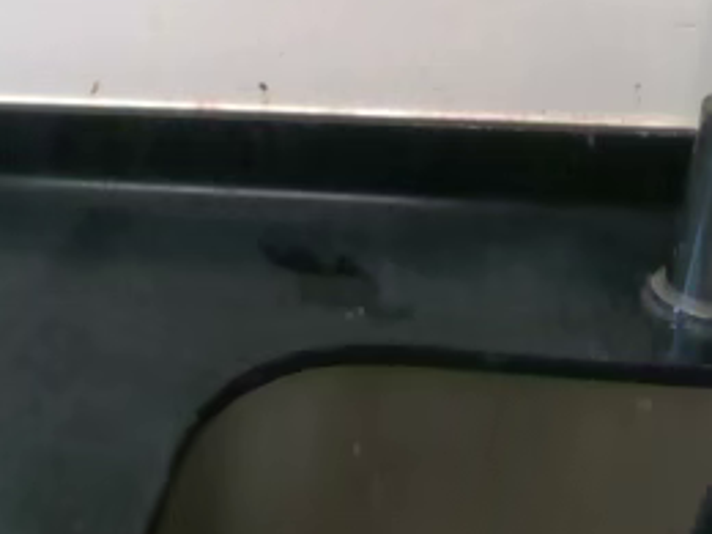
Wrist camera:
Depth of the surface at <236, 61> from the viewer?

about 49.2 cm

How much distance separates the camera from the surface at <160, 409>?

about 34.7 cm

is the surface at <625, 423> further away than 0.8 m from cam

no

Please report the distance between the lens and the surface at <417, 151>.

about 49.5 cm

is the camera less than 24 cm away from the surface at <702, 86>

no

